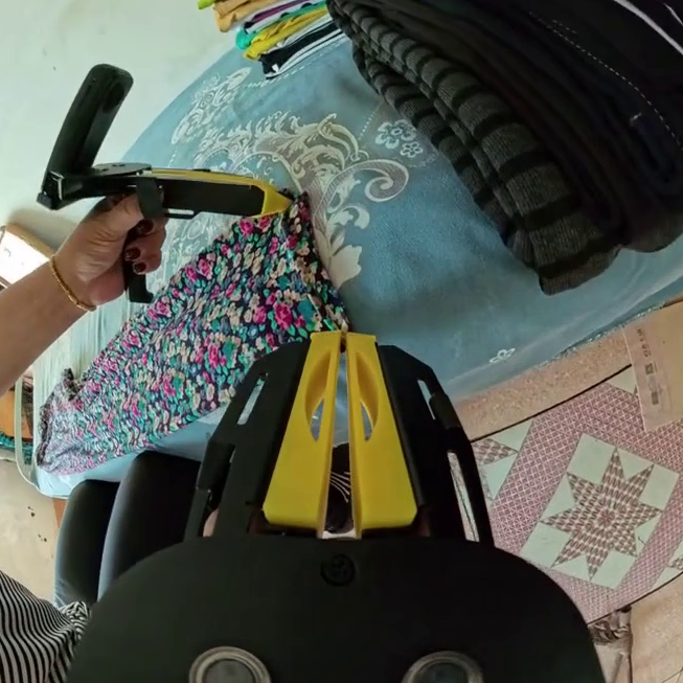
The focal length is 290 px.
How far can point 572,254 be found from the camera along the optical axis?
11.6cm

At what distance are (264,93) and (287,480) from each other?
546 millimetres

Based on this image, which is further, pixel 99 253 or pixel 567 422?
pixel 567 422

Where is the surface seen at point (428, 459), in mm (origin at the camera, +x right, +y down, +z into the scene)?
(22, 30, 70)

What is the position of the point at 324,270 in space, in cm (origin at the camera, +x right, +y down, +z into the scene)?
(-1.3, -5.5, 22.4)

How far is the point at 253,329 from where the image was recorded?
0.770 feet

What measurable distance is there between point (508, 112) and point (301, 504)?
19.2cm

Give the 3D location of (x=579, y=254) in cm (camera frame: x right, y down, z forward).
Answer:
(12.0, -4.4, 11.5)

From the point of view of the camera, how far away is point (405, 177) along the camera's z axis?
0.21m

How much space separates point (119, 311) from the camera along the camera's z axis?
1.415ft

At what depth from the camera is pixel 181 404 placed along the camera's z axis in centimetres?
27.0

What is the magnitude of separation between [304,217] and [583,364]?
705 millimetres

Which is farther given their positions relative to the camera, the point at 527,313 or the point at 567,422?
the point at 567,422

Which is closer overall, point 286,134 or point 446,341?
point 446,341

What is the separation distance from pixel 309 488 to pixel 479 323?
0.17 m

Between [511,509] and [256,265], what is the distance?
2.516 ft

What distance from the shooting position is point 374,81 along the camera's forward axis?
0.21 meters

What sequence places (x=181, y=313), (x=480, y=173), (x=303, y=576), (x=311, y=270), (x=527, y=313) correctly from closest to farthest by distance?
(x=303, y=576) → (x=480, y=173) → (x=527, y=313) → (x=311, y=270) → (x=181, y=313)

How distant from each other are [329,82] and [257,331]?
0.34 meters

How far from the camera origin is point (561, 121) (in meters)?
0.10

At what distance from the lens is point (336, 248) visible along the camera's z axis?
228 millimetres

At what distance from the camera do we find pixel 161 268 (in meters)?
0.38

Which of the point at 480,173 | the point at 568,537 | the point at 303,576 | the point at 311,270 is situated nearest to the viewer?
the point at 303,576
